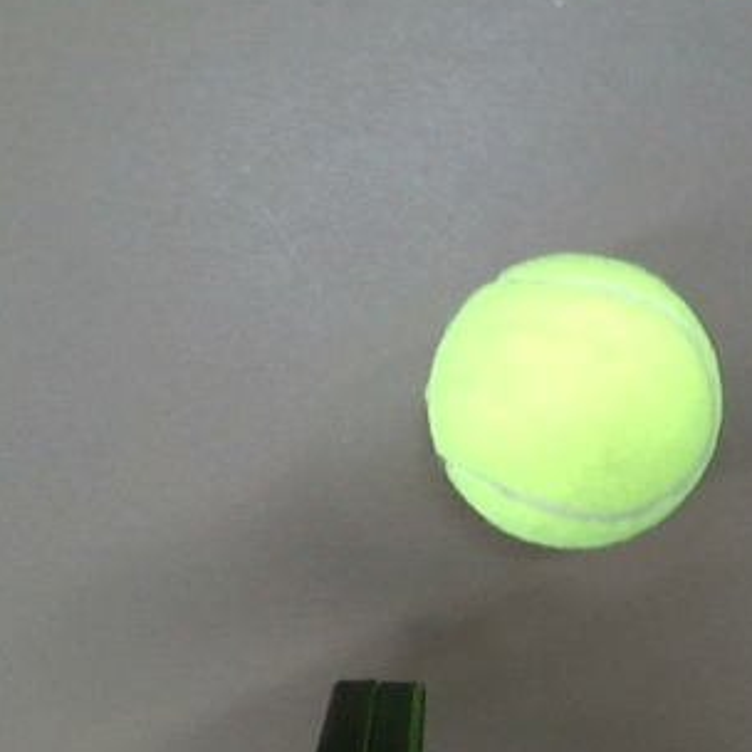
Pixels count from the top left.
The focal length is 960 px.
How wide do my fingers need to spread to hold the tennis ball at x=572, y=382?

2.4 in.

From the camera, how far is the tennis ball at x=572, y=382?

7.5 in.

